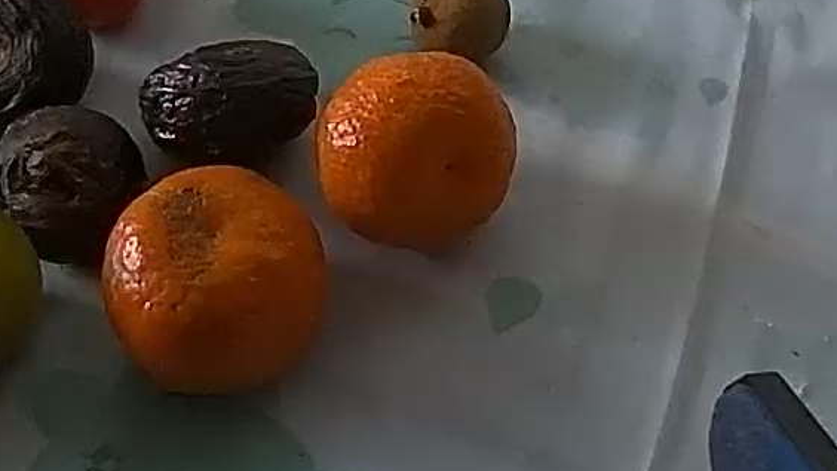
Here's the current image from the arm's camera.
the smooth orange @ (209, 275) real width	4 cm
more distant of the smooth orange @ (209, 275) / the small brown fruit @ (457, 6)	the small brown fruit
